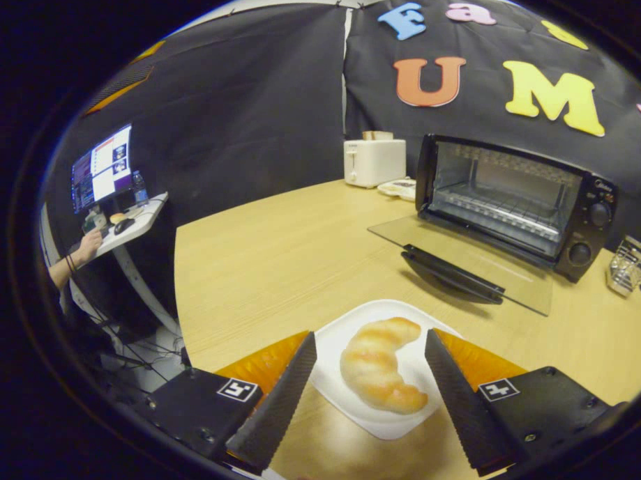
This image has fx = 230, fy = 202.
The real-world distance between the point at (502, 250) and the point at (199, 318) is approximately 51.5 cm.
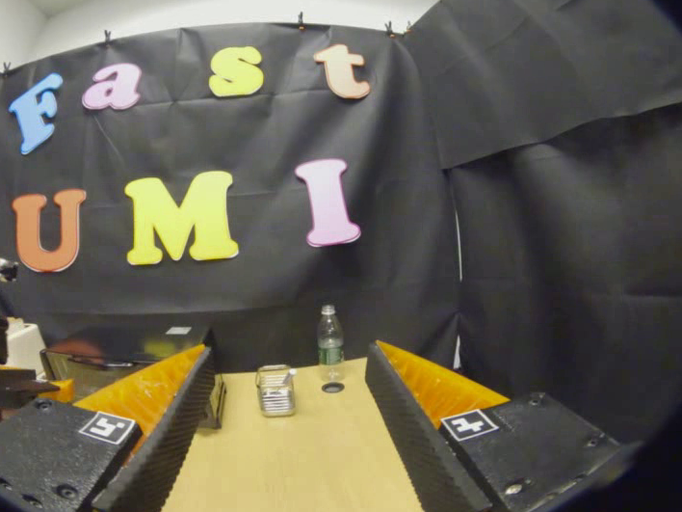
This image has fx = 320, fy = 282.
The real-world distance between the point at (208, 444) and the point at (260, 418) is approximately 14.0 cm.
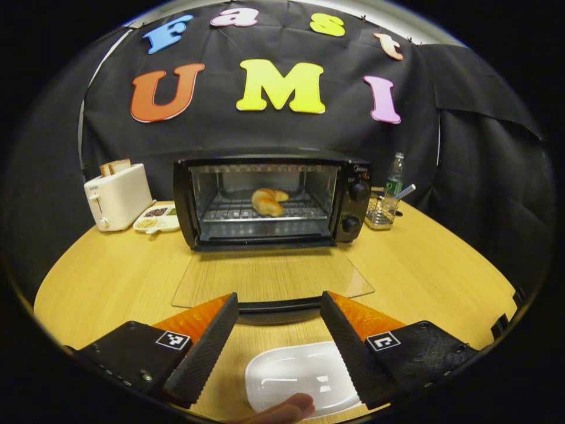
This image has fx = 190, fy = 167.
The real-world distance between the point at (243, 139) and the point at (164, 132) is approximately 29.6 cm.
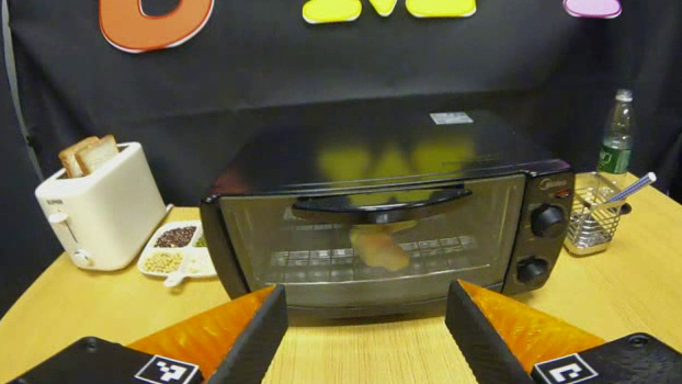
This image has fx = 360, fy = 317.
The real-world distance between the point at (162, 156) and the point at (305, 120) is approximately 30.4 cm.
